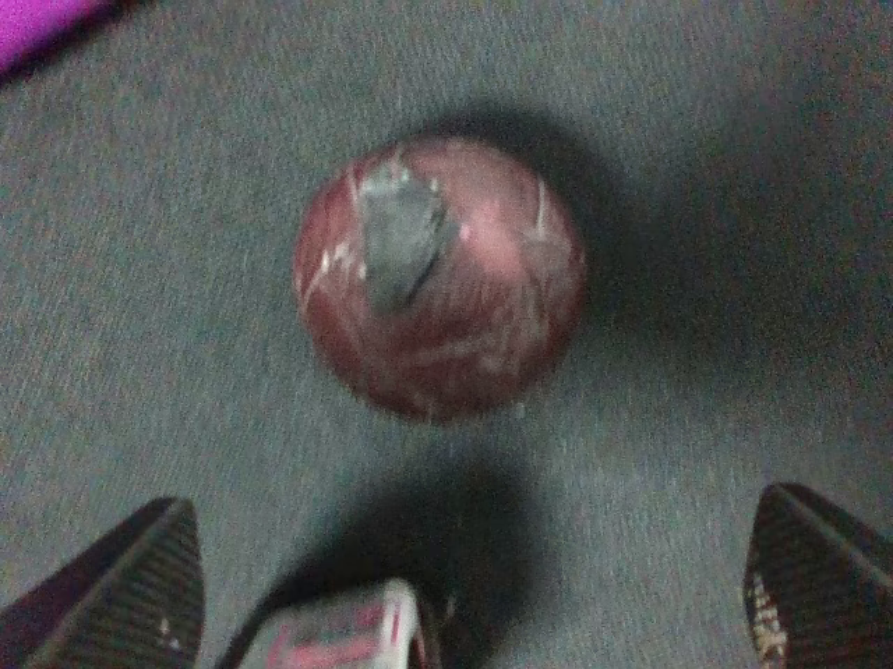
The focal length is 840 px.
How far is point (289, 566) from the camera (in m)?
0.200
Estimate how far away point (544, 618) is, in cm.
20.2
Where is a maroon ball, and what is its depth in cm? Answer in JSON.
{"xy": [441, 258], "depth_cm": 14.3}
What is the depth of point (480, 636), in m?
0.202
